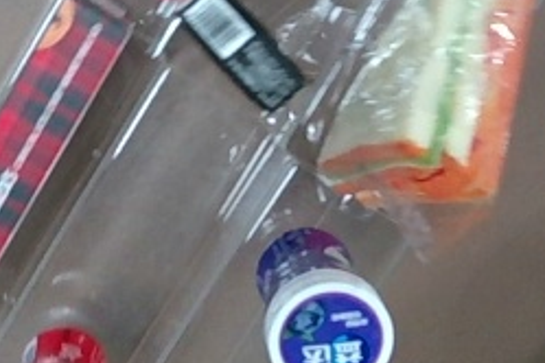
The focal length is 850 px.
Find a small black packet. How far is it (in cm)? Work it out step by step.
Pixel: (219, 25)
Edges: (223, 66), (263, 29)
Apparent size = √((263 - 223)² + (66 - 29)²) = 54 px
Real size ≈ 2.8 cm
Depth = focal length · real size / apparent size = 850 · 2.8 / 54 = 44.1 cm
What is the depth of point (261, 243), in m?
0.587
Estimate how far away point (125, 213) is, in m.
0.582
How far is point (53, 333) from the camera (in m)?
0.505
